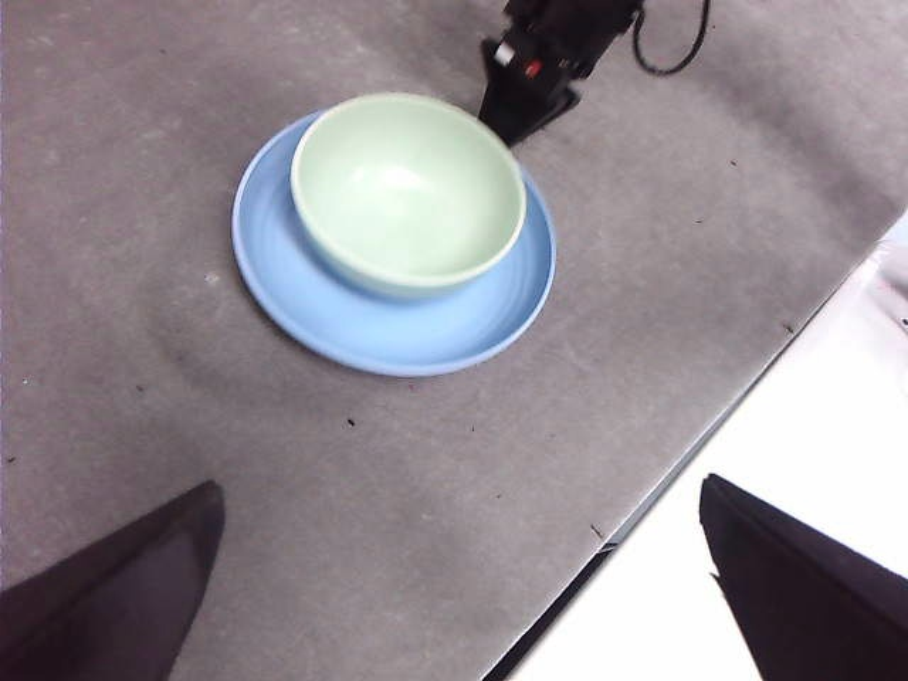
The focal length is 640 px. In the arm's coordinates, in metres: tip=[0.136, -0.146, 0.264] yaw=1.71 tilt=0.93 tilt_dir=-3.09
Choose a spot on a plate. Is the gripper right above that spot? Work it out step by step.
Plate: pixel (385, 332)
Spot straight below the gripper: (416, 658)
Error right in the picture ≈ -0.026 m
Error up in the picture ≈ 0.181 m
Picture right, in the arm's axes = (cos(yaw), sin(yaw)) = (cos(1.71), sin(1.71)) = (-0.139, 0.990)
Picture up, in the arm's axes = (-sin(yaw), cos(yaw)) = (-0.990, -0.139)
Move = error right × picture right + error up × picture up = -0.026 × (-0.139, 0.990) + 0.181 × (-0.990, -0.139) = (-0.176, -0.051) m
Target = tip + move = (0.136, -0.146) + (-0.176, -0.051) = (-0.040, -0.197) m
Distance to move = √((-0.176)² + (-0.051)²) = 0.183 m
Lined up (within 0.02 m)? 0.183 ≥ 0.02, so no
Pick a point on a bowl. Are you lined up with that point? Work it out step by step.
Bowl: pixel (407, 189)
Spot straight below the gripper: (416, 658)
Error right in the picture ≈ -0.017 m
Error up in the picture ≈ 0.291 m
Picture right, in the arm's axes = (cos(yaw), sin(yaw)) = (cos(1.71), sin(1.71)) = (-0.139, 0.990)
Picture up, in the arm's axes = (-sin(yaw), cos(yaw)) = (-0.990, -0.139)
Move = error right × picture right + error up × picture up = -0.017 × (-0.139, 0.990) + 0.291 × (-0.990, -0.139) = (-0.286, -0.057) m
Target = tip + move = (0.136, -0.146) + (-0.286, -0.057) = (-0.150, -0.203) m
Distance to move = √((-0.286)² + (-0.057)²) = 0.292 m
Lined up (within 0.02 m)? 0.292 ≥ 0.02, so no
